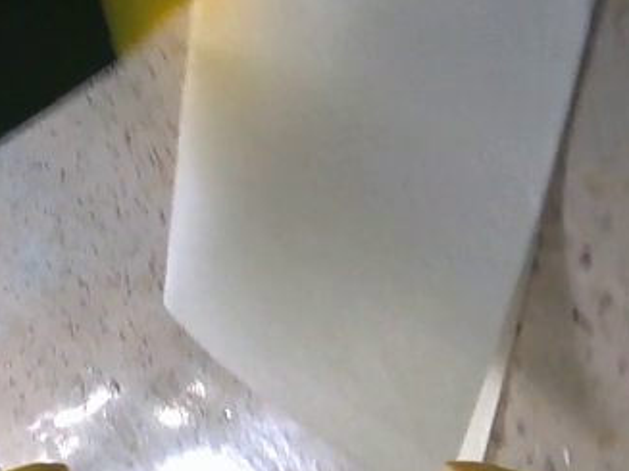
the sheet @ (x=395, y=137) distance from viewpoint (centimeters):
14.2
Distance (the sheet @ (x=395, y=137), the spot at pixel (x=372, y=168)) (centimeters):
0.9
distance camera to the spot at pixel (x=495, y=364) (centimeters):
13.8
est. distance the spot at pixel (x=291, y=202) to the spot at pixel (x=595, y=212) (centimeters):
6.8
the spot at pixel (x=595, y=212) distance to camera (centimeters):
11.8
